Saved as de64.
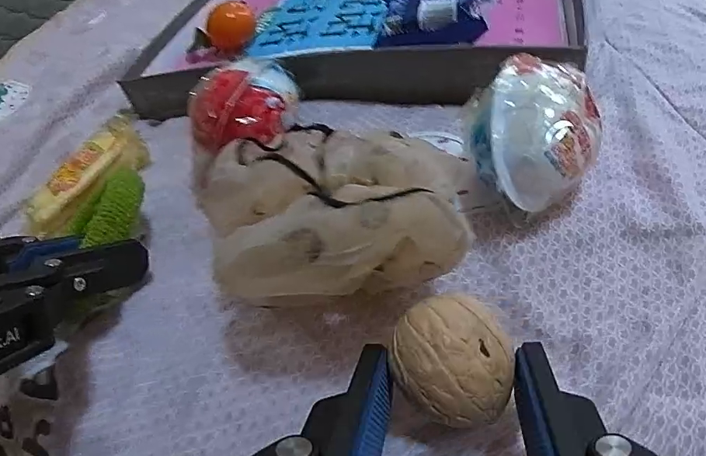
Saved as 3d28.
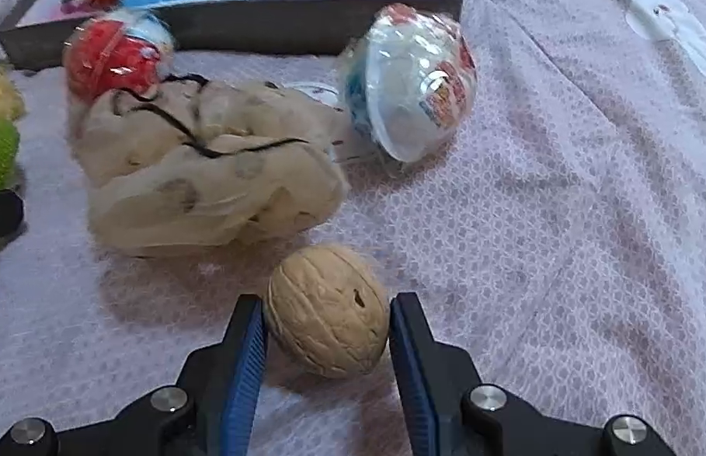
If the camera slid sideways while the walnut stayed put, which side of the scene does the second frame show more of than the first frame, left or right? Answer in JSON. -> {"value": "right"}
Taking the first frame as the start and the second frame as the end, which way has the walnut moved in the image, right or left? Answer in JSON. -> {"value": "left"}
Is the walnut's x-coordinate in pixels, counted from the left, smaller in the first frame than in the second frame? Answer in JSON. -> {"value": "no"}
